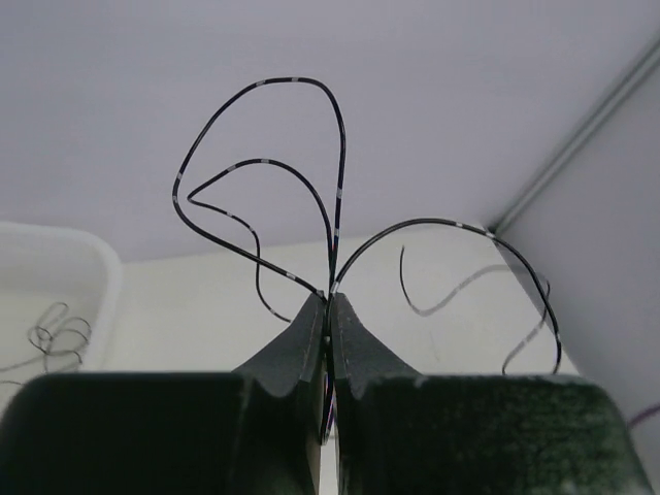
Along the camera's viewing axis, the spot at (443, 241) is 92.2 cm out.
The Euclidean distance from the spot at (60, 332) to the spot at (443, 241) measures 74.6 cm.
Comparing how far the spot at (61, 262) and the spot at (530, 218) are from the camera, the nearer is the spot at (61, 262).
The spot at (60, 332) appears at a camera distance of 58.0 cm.
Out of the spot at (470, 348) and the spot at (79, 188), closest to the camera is the spot at (79, 188).
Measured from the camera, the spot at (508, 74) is 61.3 cm away.
